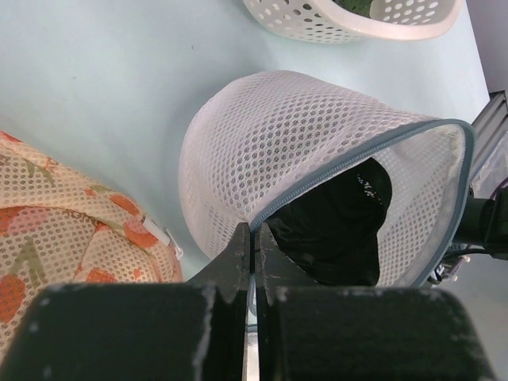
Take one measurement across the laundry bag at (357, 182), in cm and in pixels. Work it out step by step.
Physical span ≈ 17.7 cm
Edges: (182, 153), (465, 200)
Apparent span = √((465 - 182)² + (200 - 153)²) = 287 px
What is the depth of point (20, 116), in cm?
18.4
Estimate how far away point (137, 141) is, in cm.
22.2
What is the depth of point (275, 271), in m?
0.088
